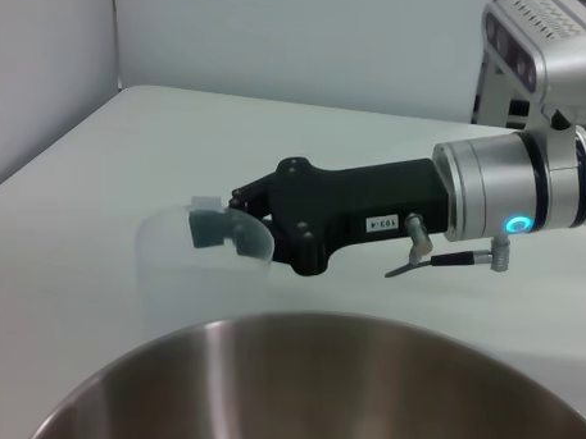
Operator: Which has the larger distance to the camera, point (327, 224) or point (44, 78)?
Robot: point (44, 78)
Operator: So how far away from us is point (554, 426) in this picture, in centimetres? Leave out the unit.
Robot: 31.5
Operator: So how far away from us is point (581, 369) in this picture, in centimetres? Leave out the unit.
Robot: 47.2
Operator: Distance between point (328, 177) and point (344, 264) please
Answer in centimetres. Leave out the unit.
Robot: 13.2
Operator: Distance from point (504, 357) to point (44, 78), in centimetres? Leave out the unit.
Robot: 47.5
